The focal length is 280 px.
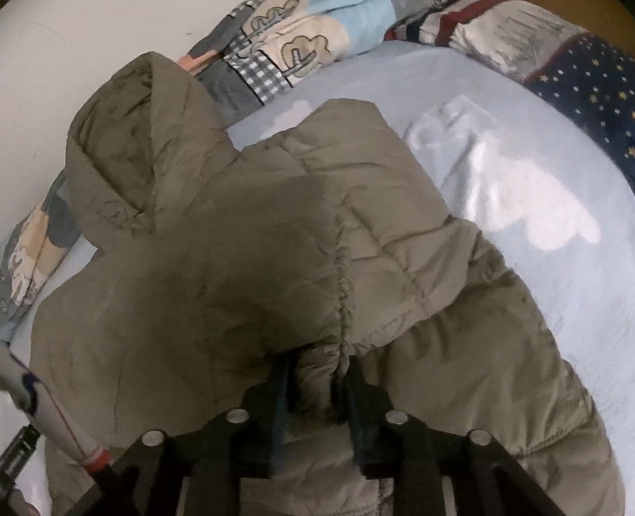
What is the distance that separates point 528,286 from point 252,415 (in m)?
0.169

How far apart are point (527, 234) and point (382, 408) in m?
0.164

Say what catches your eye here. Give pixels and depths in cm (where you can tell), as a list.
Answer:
- wooden headboard [592,1]
- jacket [273,247]: 14.4 cm
- starry navy pillow [614,112]

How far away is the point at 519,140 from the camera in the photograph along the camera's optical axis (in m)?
0.209

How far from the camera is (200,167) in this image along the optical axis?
0.300 metres

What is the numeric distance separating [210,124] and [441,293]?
0.320m

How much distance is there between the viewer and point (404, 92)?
31.5 centimetres

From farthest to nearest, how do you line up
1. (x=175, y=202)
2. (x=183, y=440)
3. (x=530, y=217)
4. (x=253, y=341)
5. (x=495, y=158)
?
(x=175, y=202) > (x=495, y=158) > (x=530, y=217) > (x=253, y=341) > (x=183, y=440)

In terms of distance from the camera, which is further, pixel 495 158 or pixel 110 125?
pixel 110 125

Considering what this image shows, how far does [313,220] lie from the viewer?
0.146 metres

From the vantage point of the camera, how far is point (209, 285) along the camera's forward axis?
5.76 inches

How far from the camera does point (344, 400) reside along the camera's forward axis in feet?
0.305

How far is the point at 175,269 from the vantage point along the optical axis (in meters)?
0.160

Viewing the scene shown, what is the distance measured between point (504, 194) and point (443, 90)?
204 millimetres

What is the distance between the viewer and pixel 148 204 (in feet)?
1.122

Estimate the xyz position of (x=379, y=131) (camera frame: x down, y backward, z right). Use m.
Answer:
(-0.103, -0.207, 0.050)

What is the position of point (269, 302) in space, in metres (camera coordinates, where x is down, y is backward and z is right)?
(0.020, -0.128, -0.022)

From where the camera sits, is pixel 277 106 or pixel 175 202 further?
pixel 277 106
